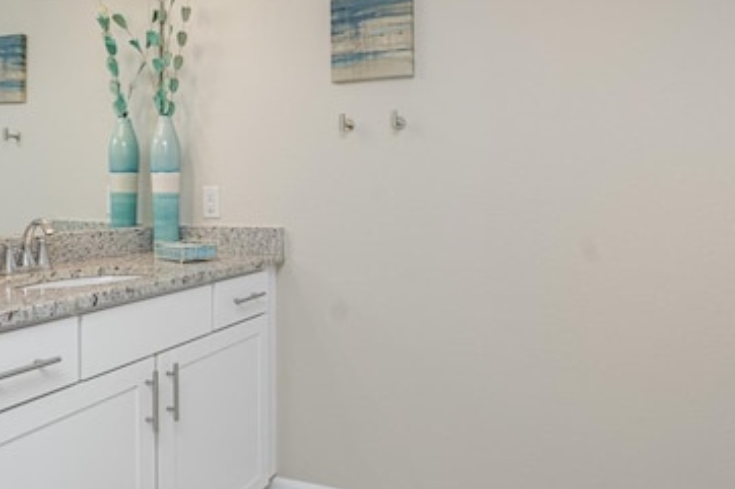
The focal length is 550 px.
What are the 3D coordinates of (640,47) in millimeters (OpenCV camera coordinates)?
(856, -616, 1600)

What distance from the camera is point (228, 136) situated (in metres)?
2.22

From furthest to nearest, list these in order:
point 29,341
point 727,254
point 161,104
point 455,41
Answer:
point 161,104 > point 455,41 > point 727,254 > point 29,341

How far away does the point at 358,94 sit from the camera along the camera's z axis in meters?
1.99

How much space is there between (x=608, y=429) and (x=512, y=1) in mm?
1438

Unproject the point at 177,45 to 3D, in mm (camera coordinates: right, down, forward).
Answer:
(-777, -832, 2282)

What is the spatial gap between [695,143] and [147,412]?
177 centimetres

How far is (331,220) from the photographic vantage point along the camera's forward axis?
2074 millimetres

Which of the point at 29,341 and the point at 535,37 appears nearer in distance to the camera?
the point at 29,341

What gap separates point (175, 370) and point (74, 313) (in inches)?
15.7

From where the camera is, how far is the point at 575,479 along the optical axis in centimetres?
179

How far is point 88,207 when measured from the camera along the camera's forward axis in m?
2.11

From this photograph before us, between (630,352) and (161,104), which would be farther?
(161,104)

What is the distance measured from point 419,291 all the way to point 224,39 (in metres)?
1.27

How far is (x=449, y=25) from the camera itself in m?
1.84

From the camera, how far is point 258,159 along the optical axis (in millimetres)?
2177

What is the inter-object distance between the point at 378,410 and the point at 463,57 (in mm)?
1308

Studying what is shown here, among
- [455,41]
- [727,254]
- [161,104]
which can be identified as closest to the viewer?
[727,254]

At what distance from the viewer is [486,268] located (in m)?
1.86

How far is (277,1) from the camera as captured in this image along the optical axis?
2.10 meters

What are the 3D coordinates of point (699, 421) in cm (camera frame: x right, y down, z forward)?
(101, 53, 162)

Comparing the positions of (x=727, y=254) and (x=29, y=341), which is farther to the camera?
(x=727, y=254)

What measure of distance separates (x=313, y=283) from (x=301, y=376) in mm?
366
